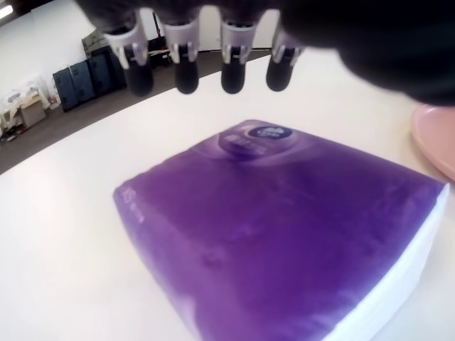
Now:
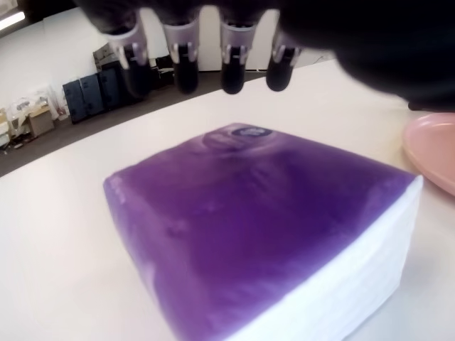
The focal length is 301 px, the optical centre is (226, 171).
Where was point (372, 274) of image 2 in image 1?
[401, 283]
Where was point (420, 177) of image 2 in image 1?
[447, 183]
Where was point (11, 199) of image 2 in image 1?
[10, 201]
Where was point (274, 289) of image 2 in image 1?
[326, 320]
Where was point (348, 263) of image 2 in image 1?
[387, 282]
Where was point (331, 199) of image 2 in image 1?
[368, 216]
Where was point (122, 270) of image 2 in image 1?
[137, 278]
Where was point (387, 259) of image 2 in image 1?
[414, 267]
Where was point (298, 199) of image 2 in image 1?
[336, 218]
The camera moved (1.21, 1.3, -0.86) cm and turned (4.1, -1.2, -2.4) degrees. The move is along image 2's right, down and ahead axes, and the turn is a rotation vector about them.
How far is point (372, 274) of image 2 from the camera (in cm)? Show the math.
Same point in image 1: (401, 283)
Lens distortion: too large to triangulate
Estimated depth: about 9.0 cm
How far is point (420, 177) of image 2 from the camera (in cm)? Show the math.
Same point in image 1: (447, 183)
Lens distortion: too large to triangulate
Estimated depth: about 9.3 cm
